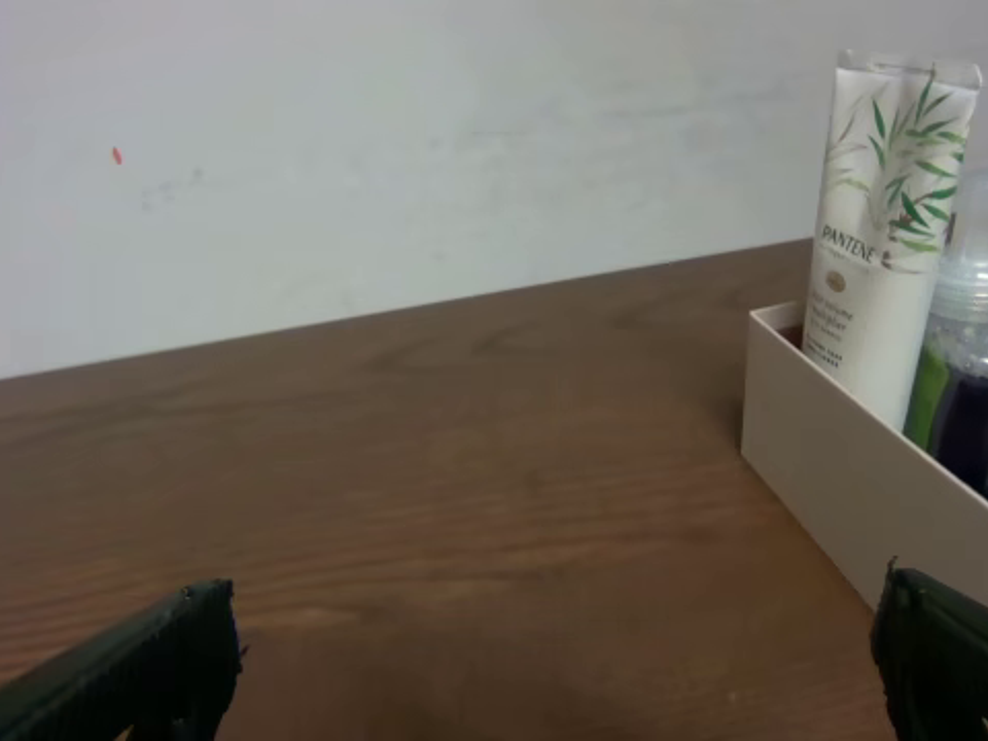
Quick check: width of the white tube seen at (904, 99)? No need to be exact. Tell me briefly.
I'd say 0.05 meters.
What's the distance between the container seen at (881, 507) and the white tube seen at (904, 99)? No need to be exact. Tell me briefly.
roughly 0.15 meters
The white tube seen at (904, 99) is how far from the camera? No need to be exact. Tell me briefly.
0.24 meters or so.
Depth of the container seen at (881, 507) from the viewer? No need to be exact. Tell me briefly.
0.26 meters from the camera.
